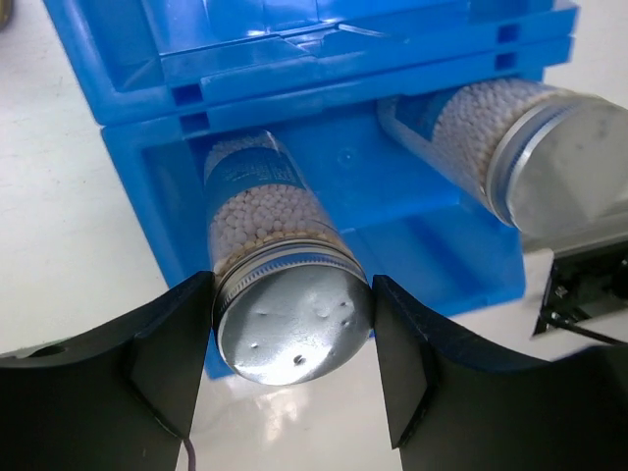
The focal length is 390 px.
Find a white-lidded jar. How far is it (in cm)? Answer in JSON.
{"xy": [535, 149], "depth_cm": 14.1}
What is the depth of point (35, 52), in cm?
22.3
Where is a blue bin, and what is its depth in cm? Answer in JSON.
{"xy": [151, 78], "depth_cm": 16.1}
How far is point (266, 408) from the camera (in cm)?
41.9
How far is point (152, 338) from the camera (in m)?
0.090
